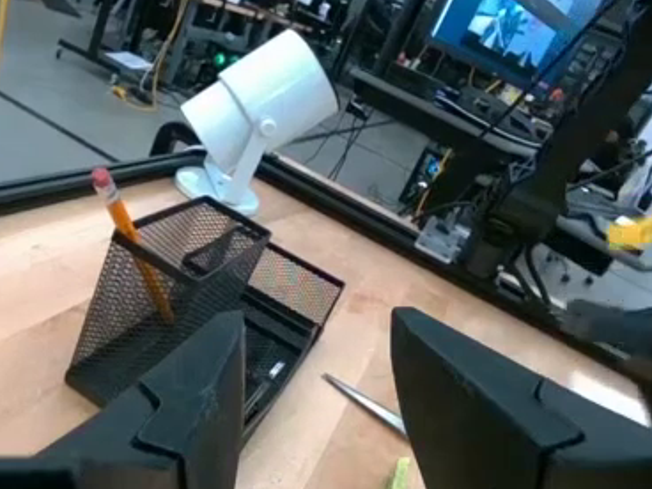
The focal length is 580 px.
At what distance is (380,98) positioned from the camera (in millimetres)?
1370

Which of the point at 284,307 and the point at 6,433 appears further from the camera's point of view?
the point at 284,307

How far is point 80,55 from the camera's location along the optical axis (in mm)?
3940

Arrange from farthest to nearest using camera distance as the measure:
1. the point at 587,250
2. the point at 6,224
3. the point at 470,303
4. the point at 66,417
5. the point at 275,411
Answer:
1. the point at 587,250
2. the point at 470,303
3. the point at 6,224
4. the point at 275,411
5. the point at 66,417

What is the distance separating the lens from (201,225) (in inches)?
14.46

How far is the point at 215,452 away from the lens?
7.5 centimetres

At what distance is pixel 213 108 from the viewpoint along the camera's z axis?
580 mm

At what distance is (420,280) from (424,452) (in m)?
0.61

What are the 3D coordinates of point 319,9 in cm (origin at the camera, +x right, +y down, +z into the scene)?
(-5.2, -165.9, 401.6)

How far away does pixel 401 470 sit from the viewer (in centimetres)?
36.4

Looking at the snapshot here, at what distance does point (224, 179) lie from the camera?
2.058 ft

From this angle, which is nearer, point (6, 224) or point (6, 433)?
point (6, 433)

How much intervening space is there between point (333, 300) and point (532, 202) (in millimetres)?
358

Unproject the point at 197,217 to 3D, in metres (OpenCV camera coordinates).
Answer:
(-0.083, -0.018, 0.360)

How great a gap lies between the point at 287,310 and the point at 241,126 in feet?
0.73

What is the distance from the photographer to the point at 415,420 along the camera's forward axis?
9.5 centimetres

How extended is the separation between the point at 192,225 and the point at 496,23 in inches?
48.60
